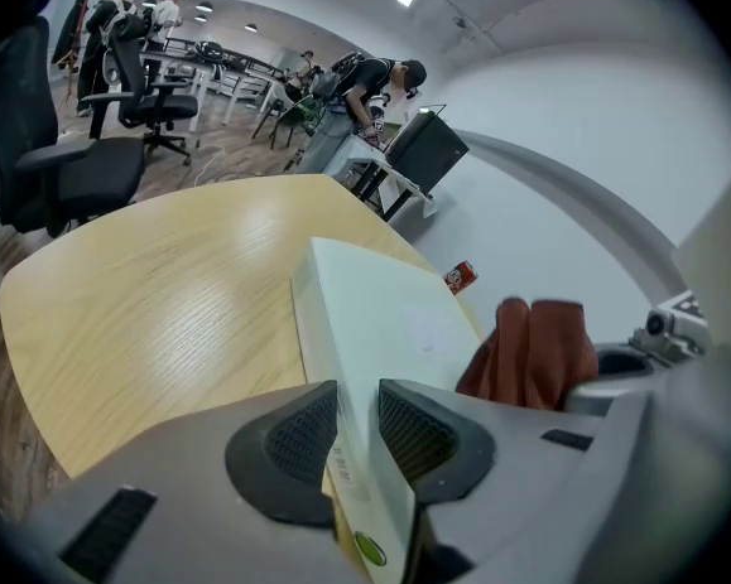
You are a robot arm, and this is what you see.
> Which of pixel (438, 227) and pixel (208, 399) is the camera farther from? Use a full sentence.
Of pixel (438, 227) and pixel (208, 399), the one with the larger depth is pixel (438, 227).
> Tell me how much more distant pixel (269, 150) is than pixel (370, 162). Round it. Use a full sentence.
Measured from the camera, pixel (269, 150) sits behind pixel (370, 162) by 0.7 metres.
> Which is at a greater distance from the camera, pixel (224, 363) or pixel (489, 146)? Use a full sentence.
Ranking pixel (224, 363) and pixel (489, 146) by depth, the farther comes out as pixel (489, 146).
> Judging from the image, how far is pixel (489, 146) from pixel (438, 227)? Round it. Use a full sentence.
The segment joining pixel (489, 146) and pixel (438, 227) has a length of 0.9 metres.
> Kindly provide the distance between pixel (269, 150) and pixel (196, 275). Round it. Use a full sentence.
The straight-line distance between pixel (269, 150) and pixel (196, 275) is 2.8 metres.
